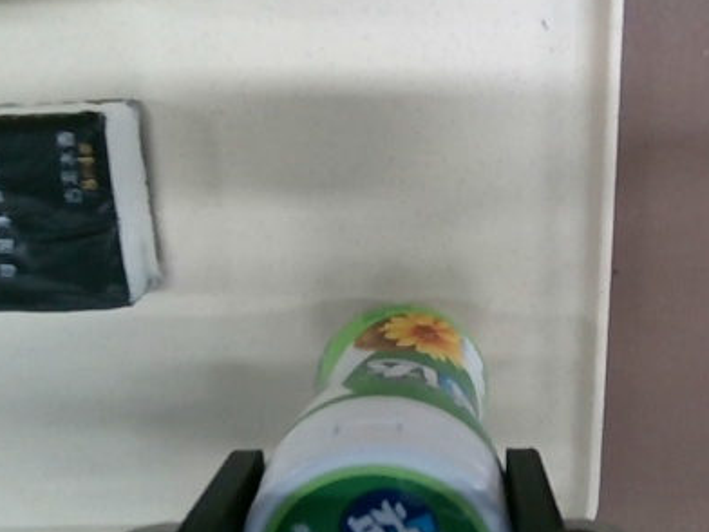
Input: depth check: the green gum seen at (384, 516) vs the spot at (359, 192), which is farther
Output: The spot at (359, 192).
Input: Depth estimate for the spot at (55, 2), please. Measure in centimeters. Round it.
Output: About 20 cm.
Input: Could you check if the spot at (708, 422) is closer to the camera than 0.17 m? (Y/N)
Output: N.
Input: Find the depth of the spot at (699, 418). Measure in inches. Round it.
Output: About 9 in.
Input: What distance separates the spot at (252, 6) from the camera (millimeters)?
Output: About 191 mm.
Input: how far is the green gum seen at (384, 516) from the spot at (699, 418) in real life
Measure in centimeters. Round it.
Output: About 14 cm.
